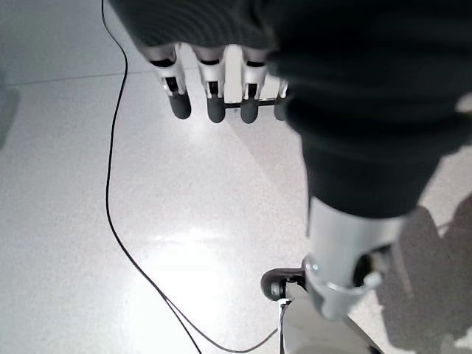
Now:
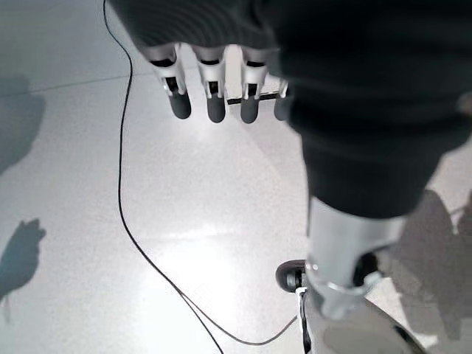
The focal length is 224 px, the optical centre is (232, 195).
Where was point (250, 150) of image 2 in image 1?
[242, 154]
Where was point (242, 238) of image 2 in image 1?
[229, 244]
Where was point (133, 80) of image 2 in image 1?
[128, 77]
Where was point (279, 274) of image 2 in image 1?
[264, 282]
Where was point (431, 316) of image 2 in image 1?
[412, 331]
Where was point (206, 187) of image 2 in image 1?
[195, 190]
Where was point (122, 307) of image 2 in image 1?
[103, 309]
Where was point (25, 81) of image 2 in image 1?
[18, 73]
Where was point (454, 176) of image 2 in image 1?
[442, 191]
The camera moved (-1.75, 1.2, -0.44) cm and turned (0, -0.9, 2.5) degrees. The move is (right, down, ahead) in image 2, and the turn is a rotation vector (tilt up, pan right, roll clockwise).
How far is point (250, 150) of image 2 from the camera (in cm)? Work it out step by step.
Same point in image 1: (242, 154)
Lens distortion: small
Corrected for the turn = (242, 154) rotated by (0, 0.9, -2.5) degrees = (244, 153)
Disparity in x = 244 − 250 = -6 px, too small to triangulate
Estimated depth ≈ 59.8 cm
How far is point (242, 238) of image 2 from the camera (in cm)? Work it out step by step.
Same point in image 1: (229, 244)
Lens distortion: small
Corrected for the turn = (229, 244) rotated by (0, 0.9, -2.5) degrees = (235, 244)
Disparity in x = 235 − 242 = -7 px, too small to triangulate
Estimated depth ≈ 53.3 cm
